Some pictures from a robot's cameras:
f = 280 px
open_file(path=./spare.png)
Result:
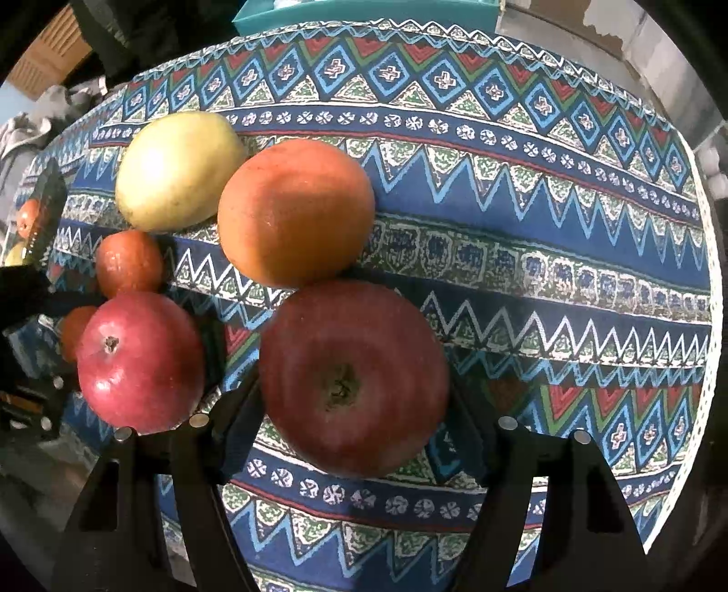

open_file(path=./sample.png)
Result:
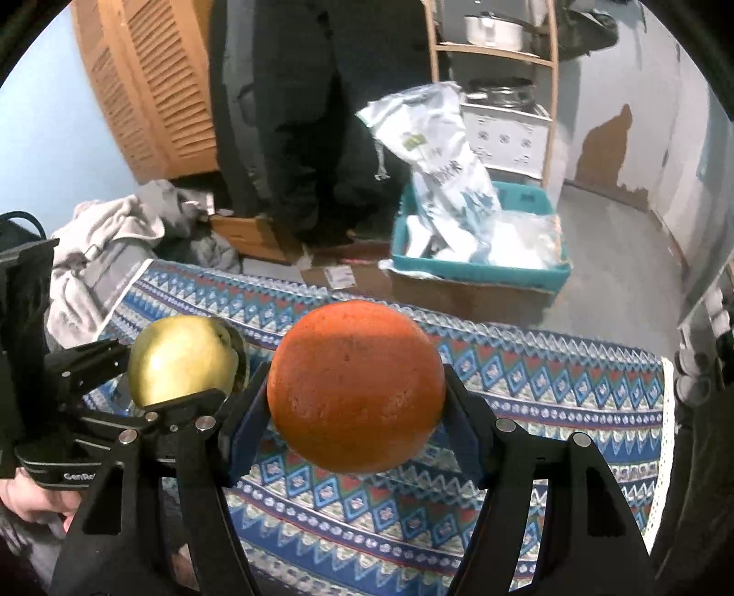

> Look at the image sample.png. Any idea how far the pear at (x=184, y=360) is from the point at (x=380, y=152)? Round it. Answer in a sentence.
The pear at (x=184, y=360) and the point at (x=380, y=152) sit about 46 centimeters from each other.
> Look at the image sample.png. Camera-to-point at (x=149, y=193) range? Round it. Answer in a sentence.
The camera is separated from the point at (x=149, y=193) by 73 centimeters.
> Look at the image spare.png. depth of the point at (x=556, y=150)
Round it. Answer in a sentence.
The photo places the point at (x=556, y=150) at a depth of 12 centimeters.
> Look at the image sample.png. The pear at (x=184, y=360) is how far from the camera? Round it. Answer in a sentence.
The distance from the camera to the pear at (x=184, y=360) is 13 centimeters.
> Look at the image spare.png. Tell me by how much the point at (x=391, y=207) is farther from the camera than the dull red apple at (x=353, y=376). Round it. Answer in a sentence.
The extra depth of the point at (x=391, y=207) over the dull red apple at (x=353, y=376) is 6 centimeters.
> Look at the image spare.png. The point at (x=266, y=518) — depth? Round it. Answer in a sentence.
The camera sees the point at (x=266, y=518) at a depth of 11 centimeters.
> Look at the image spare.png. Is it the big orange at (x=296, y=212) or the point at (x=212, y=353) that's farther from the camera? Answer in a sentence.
Comparing the big orange at (x=296, y=212) with the point at (x=212, y=353), the object at greater depth is the point at (x=212, y=353).
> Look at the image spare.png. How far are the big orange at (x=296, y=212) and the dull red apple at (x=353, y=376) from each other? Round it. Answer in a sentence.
Going straight from the big orange at (x=296, y=212) to the dull red apple at (x=353, y=376) covers 5 centimeters.
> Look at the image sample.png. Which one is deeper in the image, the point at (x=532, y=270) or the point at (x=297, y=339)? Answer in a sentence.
When the point at (x=297, y=339) and the point at (x=532, y=270) are compared by camera distance, the farther is the point at (x=532, y=270).
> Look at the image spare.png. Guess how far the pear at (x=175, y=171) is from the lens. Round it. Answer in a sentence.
Measured from the camera, the pear at (x=175, y=171) is 10 centimeters away.
